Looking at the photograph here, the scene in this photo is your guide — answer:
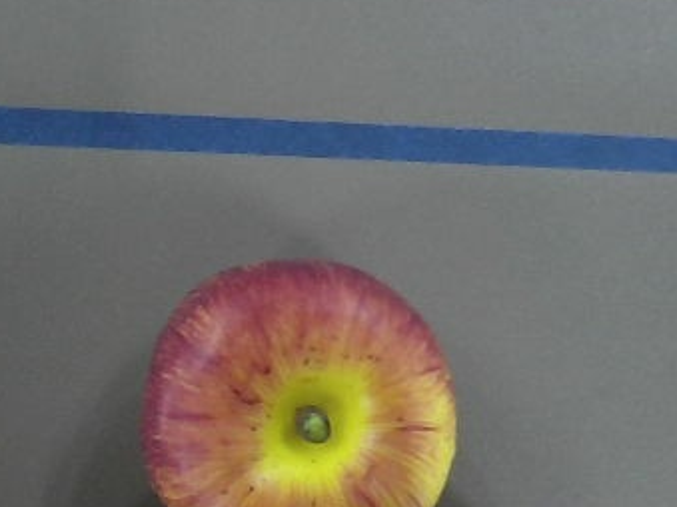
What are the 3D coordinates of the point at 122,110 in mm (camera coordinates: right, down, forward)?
(-56, -37, 243)

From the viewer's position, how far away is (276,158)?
24.7 cm

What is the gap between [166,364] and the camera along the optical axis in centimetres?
18.4

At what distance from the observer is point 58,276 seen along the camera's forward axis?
0.781 ft

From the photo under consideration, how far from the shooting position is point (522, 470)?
249mm

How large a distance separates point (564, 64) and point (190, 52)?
102 millimetres

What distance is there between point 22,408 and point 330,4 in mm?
133

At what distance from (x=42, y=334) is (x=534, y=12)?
0.157 meters

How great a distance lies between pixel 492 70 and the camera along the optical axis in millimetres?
255

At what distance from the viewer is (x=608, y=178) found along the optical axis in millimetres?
258

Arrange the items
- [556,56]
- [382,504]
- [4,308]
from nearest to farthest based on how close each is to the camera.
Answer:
[382,504] < [4,308] < [556,56]

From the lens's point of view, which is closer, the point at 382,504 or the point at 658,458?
the point at 382,504

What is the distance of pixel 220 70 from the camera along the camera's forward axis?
0.809 ft

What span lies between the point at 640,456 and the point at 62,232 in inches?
6.55

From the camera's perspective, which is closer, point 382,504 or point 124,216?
point 382,504

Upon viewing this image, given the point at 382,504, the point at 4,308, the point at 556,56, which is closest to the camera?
the point at 382,504

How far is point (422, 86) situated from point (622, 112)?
0.185 feet

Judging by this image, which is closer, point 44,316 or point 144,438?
point 144,438

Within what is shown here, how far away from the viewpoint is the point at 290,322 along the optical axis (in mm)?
183

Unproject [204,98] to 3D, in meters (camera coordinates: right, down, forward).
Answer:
(-0.035, -0.041, 0.246)

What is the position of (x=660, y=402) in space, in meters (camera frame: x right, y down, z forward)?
(0.089, 0.041, 0.255)

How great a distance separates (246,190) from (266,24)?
0.146 ft

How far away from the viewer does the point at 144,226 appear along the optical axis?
0.792 ft
